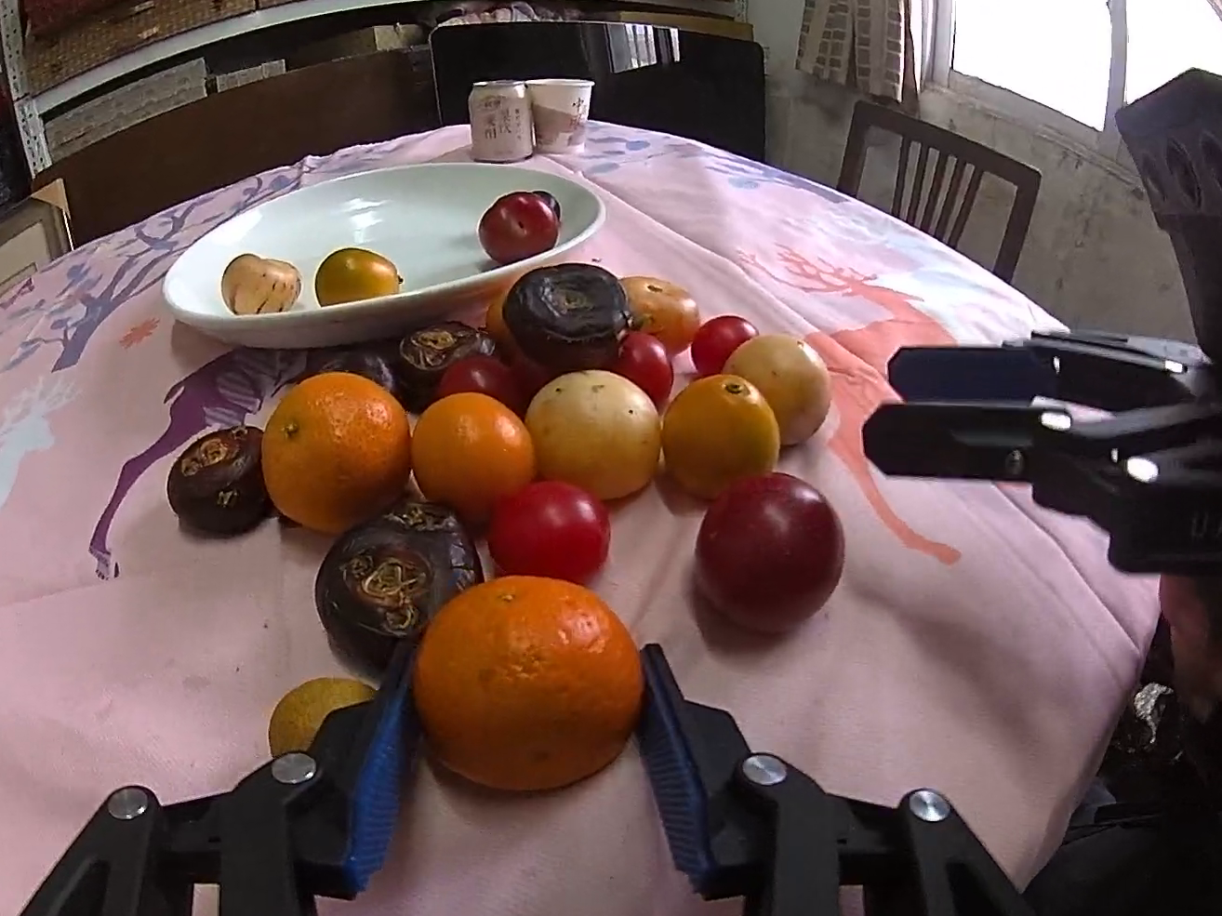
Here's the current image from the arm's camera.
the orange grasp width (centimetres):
4
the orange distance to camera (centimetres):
9
